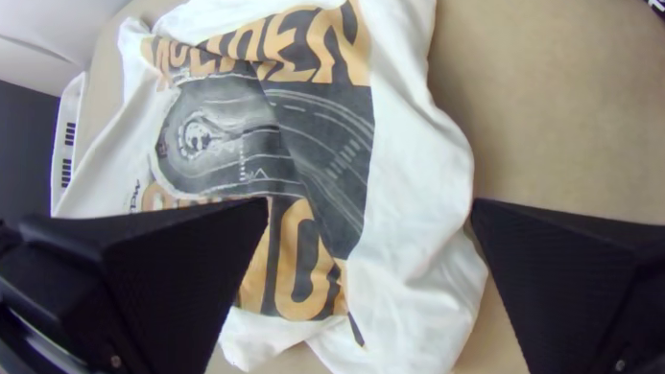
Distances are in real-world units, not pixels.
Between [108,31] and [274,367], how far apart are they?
2.556 ft

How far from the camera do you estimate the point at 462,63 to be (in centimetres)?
22.2

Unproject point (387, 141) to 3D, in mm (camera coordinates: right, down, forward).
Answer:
(36, -30, 215)

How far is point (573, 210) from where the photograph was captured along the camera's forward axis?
183 millimetres

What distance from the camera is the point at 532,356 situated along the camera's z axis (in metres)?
0.070

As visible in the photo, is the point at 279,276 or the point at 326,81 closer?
the point at 326,81

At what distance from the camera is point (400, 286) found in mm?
206

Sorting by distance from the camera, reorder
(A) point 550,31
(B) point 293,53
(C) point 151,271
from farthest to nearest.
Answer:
(B) point 293,53, (A) point 550,31, (C) point 151,271

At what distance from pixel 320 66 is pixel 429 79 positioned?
0.085m

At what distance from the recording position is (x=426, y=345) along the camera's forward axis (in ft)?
0.634

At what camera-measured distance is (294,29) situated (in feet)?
0.811

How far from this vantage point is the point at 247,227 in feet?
0.324

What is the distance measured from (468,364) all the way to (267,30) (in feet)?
1.089

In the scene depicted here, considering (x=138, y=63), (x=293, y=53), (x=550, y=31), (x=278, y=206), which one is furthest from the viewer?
(x=138, y=63)

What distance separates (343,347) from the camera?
23.7cm

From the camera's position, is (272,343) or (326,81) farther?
(272,343)

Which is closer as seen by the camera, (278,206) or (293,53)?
(293,53)

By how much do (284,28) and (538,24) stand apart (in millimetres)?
209

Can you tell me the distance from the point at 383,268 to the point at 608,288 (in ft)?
0.569

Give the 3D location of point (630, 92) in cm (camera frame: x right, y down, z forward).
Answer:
(21.2, -5.6, 15.6)

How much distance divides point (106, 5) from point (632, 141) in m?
0.947

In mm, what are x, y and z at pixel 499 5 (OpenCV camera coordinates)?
(130, -138, 204)

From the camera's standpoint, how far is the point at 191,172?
1.175ft
